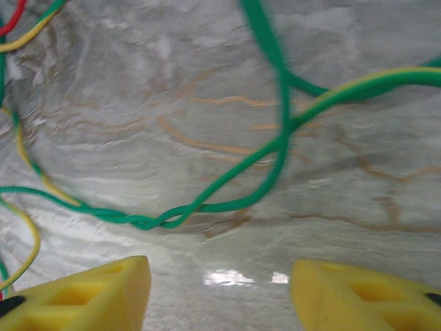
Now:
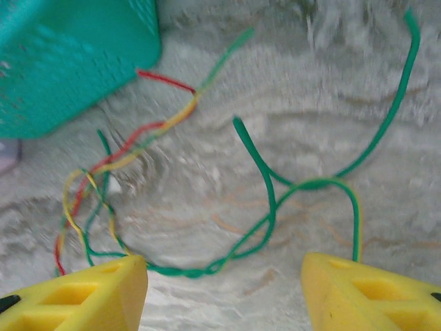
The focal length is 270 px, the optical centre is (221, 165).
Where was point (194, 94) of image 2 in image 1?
out of view
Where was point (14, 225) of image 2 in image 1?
out of view
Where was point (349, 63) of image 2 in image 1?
out of view
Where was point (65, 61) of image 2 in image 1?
out of view
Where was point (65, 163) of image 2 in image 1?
out of view
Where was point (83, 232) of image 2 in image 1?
out of view
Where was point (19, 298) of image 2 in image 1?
on the gripper
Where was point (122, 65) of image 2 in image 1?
out of view
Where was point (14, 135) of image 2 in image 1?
out of view
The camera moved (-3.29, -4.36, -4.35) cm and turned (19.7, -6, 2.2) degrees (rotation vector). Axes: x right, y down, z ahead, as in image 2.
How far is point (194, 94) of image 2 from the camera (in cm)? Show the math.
In image 1: out of view, so can't triangulate
Depth ≈ 20.1 cm
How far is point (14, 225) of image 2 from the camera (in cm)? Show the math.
In image 1: out of view, so can't triangulate
Depth ≈ 30.2 cm
